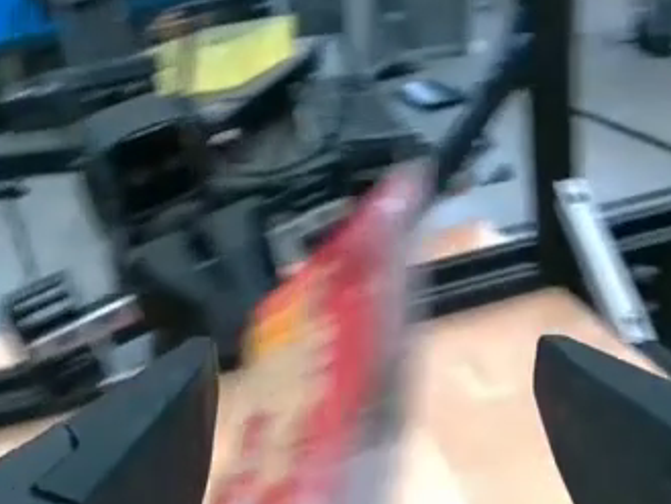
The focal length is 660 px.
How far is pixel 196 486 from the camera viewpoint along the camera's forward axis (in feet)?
0.301

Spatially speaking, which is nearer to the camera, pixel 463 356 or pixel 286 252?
pixel 286 252

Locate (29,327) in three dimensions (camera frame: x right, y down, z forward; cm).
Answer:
(-14.0, 3.4, 29.7)

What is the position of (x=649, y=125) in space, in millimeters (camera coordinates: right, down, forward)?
(1643, -665, 3500)

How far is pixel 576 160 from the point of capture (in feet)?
1.932

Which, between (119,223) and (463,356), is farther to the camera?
(463,356)

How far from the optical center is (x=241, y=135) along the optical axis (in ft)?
3.305

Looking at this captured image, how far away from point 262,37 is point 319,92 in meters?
0.142

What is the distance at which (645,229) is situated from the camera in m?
0.669

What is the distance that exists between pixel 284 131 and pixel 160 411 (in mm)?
954

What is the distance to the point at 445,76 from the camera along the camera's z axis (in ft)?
3.878

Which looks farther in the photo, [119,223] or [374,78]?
[374,78]

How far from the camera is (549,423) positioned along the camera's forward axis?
103mm

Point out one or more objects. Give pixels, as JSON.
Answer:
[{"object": "packet", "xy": [319, 378]}]

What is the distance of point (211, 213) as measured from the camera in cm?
32.7

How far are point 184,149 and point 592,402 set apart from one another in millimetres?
265

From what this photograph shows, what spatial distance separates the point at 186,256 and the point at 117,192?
0.160 feet

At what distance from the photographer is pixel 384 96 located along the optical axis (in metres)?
0.996
